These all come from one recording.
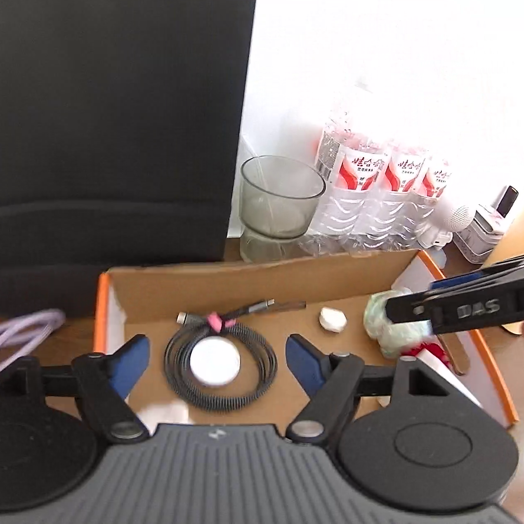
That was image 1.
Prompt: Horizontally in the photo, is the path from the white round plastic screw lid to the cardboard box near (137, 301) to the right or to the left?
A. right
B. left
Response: B.

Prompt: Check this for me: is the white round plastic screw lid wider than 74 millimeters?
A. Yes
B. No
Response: B.

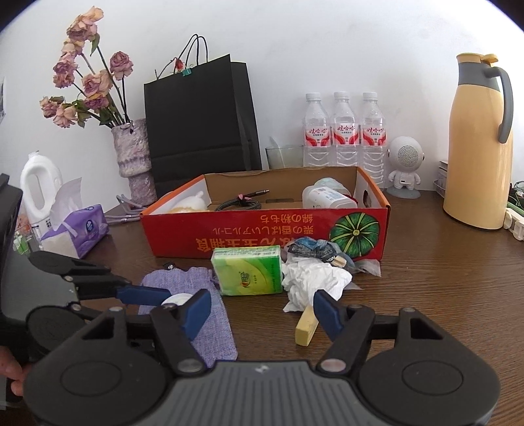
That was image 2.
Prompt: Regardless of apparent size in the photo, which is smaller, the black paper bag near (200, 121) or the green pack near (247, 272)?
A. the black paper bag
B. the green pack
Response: B.

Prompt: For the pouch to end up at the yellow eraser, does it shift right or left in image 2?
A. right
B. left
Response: A.

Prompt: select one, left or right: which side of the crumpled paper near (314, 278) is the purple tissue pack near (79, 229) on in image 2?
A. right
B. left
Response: B.

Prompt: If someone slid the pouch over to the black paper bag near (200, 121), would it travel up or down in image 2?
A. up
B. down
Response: A.

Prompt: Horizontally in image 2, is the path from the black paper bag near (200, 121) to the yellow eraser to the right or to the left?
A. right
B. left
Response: A.

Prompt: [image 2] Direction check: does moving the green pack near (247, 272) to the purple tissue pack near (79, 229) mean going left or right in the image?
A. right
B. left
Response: B.

